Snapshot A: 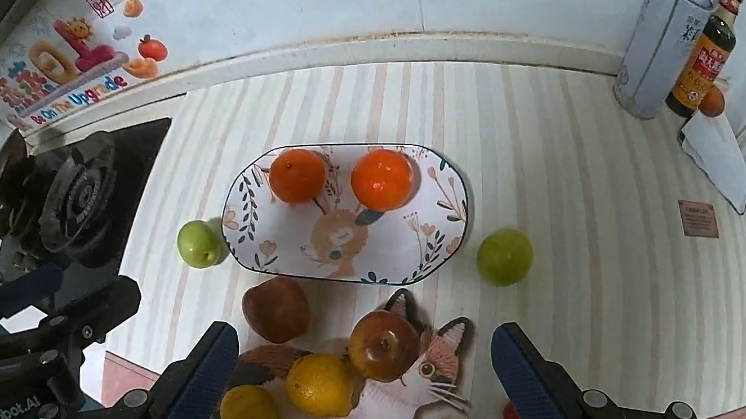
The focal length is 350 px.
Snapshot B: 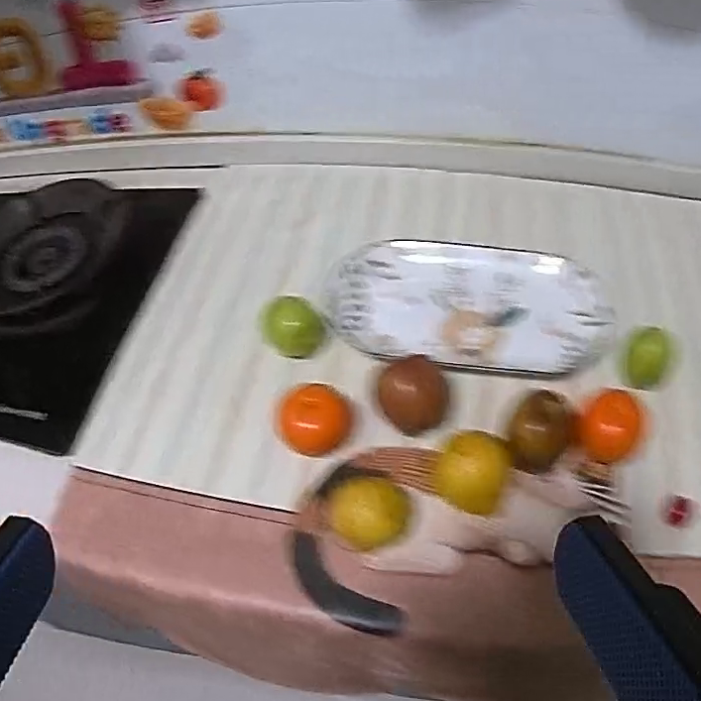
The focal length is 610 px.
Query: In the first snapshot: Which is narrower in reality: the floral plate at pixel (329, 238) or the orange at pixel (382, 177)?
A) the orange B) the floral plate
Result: A)
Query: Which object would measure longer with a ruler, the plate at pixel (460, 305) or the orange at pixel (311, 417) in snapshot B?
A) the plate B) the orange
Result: A)
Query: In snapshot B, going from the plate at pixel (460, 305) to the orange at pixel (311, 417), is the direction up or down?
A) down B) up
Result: A)
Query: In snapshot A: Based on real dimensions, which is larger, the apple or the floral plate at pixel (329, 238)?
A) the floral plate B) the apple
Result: A)
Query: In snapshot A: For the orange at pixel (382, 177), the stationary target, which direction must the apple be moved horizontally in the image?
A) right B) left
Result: A)
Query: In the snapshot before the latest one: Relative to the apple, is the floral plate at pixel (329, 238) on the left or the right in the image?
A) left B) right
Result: B)
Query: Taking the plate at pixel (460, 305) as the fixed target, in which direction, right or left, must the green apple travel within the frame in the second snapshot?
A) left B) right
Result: B)
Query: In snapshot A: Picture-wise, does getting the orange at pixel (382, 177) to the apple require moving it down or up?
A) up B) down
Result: B)
